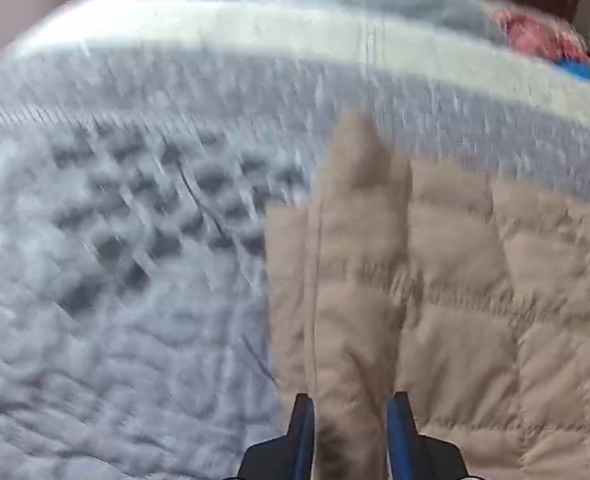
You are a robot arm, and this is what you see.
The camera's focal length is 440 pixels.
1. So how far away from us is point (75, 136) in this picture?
It's 30.7cm away.
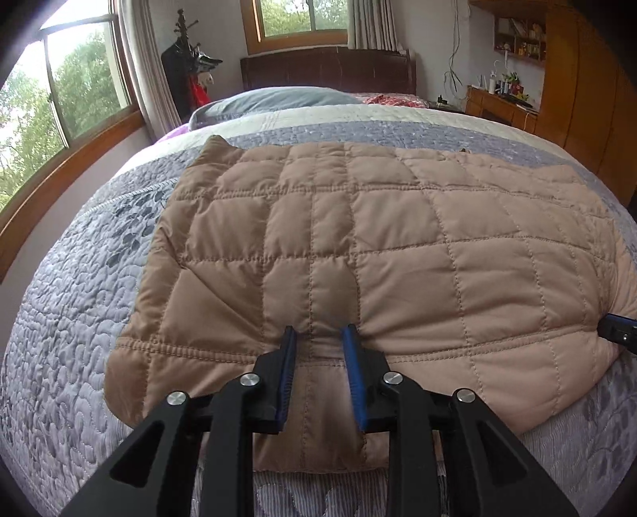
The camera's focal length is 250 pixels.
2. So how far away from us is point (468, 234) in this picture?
It's 12.6cm away.
